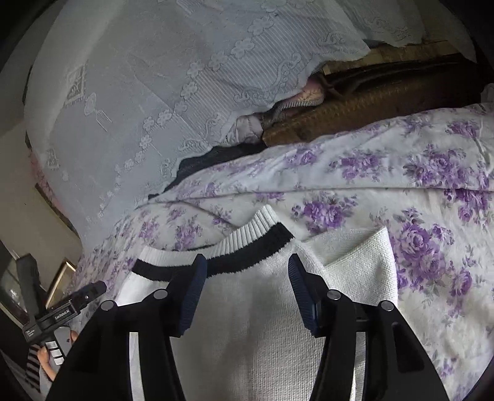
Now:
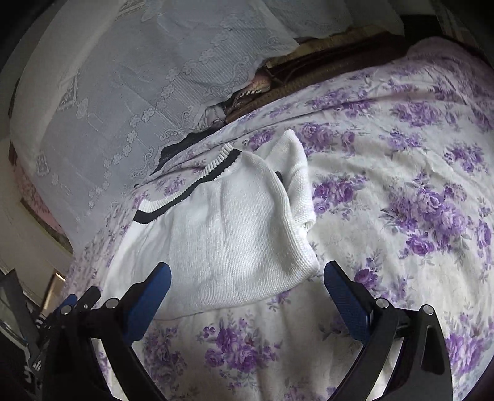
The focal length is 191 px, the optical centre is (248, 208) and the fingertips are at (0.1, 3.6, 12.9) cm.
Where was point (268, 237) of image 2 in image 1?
out of view
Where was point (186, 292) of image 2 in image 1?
out of view
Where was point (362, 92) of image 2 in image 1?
[482, 176]
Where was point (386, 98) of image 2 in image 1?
out of view
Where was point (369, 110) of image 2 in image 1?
[485, 215]
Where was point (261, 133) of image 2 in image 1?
[326, 204]
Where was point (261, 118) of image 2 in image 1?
[326, 172]
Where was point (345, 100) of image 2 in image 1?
[463, 186]
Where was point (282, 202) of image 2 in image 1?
out of view
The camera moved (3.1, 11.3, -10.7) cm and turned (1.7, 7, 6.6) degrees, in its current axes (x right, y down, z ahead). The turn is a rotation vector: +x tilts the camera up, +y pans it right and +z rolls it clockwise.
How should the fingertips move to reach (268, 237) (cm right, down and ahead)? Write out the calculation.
Same point in image 1: out of view, so can't triangulate
Estimated depth ≈ 15.9 cm
Right of the camera = (x - centre x) · depth / focal length = (268 - 248) · 15.9 / 191 = 1.7 cm
Down from the camera = (y - centre y) · depth / focal length = (237 - 208) · 15.9 / 191 = 2.4 cm
From the fingertips = (right, down, depth) - fingertips = (1.7, 2.4, 15.9) - (0.1, 3.6, 12.9) = (1.6, -1.2, 3.0) cm
Between the fingers? no
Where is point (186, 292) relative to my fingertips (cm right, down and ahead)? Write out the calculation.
Same point in image 1: out of view, so can't triangulate
Estimated depth ≈ 16.6 cm
Right of the camera ≈ -6.0 cm
Down from the camera ≈ 8.2 cm
From the fingertips = (right, down, depth) - fingertips = (-6.0, 8.2, 16.6) - (0.1, 3.6, 12.9) = (-6.1, 4.6, 3.7) cm
Between the fingers? no
